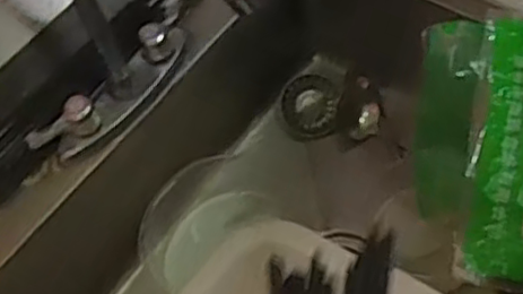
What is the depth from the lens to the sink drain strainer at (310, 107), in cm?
91.0
